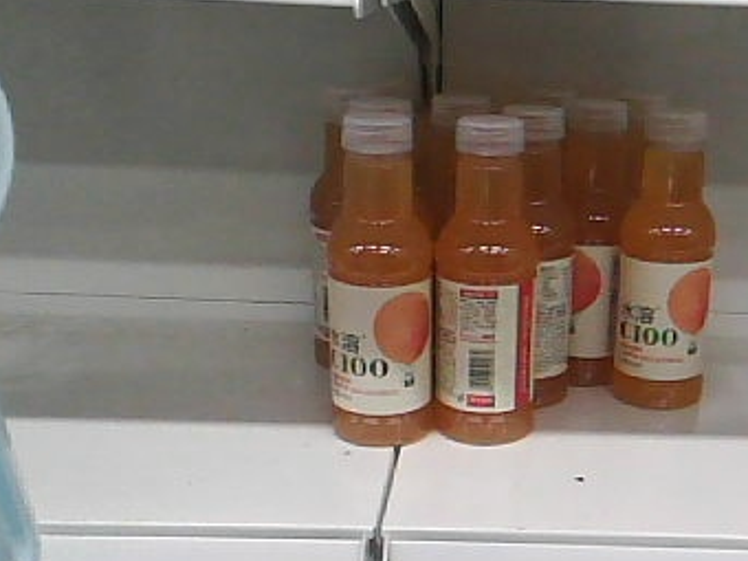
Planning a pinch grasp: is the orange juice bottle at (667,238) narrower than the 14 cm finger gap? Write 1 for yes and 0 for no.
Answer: 1
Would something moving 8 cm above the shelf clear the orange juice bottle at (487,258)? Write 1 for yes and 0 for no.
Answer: 0
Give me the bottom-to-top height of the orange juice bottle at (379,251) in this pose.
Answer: 19.2 cm
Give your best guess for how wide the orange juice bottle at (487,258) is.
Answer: 6.0 cm
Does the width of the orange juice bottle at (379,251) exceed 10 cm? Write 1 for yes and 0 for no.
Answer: 0
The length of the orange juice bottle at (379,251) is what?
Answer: 19.9 cm
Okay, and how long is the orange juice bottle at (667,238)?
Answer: 19.5 cm
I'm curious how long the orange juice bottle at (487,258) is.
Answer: 19.9 cm
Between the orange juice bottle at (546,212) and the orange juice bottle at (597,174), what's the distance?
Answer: 7.7 cm
